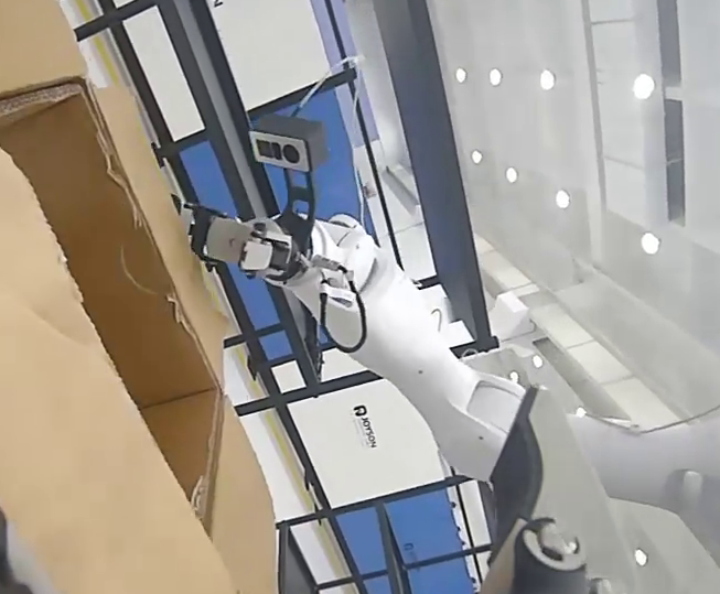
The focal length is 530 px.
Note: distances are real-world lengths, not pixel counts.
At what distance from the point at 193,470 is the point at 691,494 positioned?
1.658 feet

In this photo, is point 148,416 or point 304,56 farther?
point 304,56

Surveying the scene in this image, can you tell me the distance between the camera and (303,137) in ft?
1.528

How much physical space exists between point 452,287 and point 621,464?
1.995 feet

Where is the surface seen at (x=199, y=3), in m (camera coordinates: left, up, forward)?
(0.293, 0.536, 0.991)

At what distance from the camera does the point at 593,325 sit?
19.416 feet

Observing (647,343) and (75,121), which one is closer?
(75,121)

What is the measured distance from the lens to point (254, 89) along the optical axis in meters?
2.898

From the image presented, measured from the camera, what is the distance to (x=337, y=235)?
55.9 cm

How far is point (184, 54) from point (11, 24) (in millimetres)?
646

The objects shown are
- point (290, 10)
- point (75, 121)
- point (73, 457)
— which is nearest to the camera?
point (73, 457)

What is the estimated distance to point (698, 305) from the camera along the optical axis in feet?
17.335

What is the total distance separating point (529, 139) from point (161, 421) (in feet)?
19.815

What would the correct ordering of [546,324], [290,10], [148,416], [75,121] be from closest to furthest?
1. [75,121]
2. [148,416]
3. [290,10]
4. [546,324]

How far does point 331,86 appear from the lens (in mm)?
2933

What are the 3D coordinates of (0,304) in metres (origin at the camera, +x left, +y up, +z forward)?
(0.104, -0.001, 0.140)

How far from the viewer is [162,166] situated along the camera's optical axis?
9.678 ft

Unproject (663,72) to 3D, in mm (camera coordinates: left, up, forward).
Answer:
(-2426, 1798, 4835)

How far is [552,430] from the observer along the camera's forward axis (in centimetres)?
11.3

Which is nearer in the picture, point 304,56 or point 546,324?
point 304,56

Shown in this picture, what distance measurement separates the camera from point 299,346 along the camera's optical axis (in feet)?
3.338

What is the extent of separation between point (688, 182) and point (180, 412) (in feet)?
17.635

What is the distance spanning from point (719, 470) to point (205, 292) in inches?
20.49
